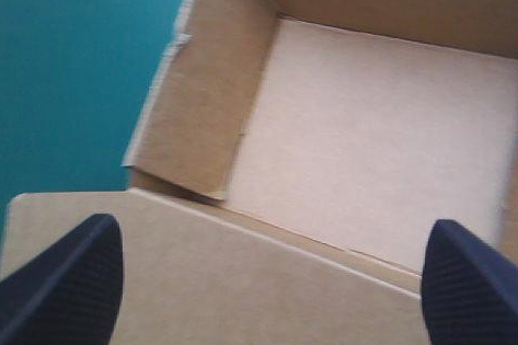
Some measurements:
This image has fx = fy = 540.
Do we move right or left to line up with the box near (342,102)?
Right
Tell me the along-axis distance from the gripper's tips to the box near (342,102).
31.3 centimetres
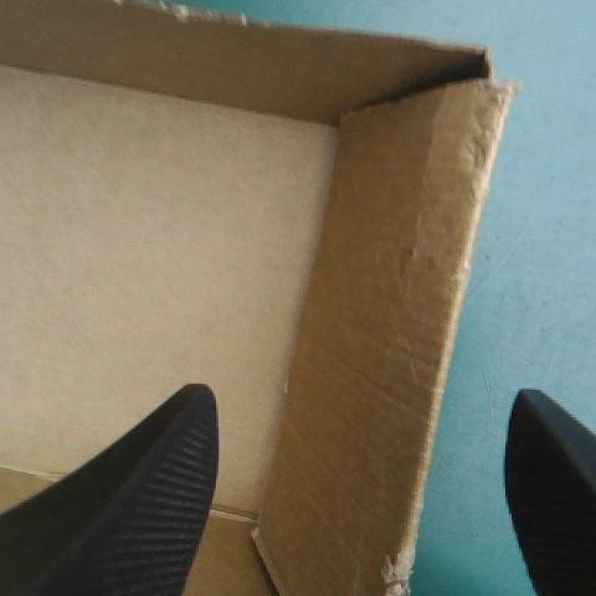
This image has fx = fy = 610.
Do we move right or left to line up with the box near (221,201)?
Left
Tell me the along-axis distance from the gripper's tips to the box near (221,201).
14.1 centimetres
